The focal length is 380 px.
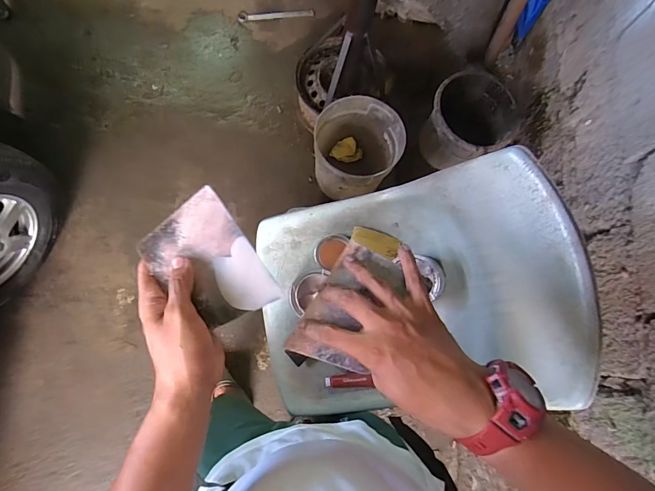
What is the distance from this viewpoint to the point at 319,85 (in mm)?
1491

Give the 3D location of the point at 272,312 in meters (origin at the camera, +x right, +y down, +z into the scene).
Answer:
(-0.129, 0.152, 0.856)

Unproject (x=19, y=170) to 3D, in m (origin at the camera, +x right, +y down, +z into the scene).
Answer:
(-0.928, -0.227, 1.070)

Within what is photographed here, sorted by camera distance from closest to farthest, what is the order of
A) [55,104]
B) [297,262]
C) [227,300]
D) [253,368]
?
[227,300]
[297,262]
[253,368]
[55,104]

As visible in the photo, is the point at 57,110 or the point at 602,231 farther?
the point at 57,110

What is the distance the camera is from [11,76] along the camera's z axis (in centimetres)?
121.1

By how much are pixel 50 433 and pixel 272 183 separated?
1220 millimetres

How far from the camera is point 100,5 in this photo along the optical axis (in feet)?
5.86

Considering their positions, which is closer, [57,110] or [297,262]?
[297,262]

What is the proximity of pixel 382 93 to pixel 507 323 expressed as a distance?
1.09 m

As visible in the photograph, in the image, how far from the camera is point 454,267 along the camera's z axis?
2.650ft

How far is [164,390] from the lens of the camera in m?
0.32

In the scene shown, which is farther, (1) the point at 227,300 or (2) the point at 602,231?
(2) the point at 602,231

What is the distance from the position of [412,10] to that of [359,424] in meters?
1.65

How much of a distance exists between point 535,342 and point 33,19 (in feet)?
7.04

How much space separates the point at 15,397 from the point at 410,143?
1986mm

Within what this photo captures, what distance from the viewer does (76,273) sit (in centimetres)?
139.0

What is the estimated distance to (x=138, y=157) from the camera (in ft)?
4.85

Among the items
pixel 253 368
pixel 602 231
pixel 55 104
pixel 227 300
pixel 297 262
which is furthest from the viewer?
pixel 55 104

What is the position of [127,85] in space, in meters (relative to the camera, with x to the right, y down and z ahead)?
(-0.861, -0.688, 1.562)

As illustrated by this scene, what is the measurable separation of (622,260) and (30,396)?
6.257 ft

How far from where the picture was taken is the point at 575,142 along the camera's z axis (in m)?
1.31

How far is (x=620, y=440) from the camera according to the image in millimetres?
1008
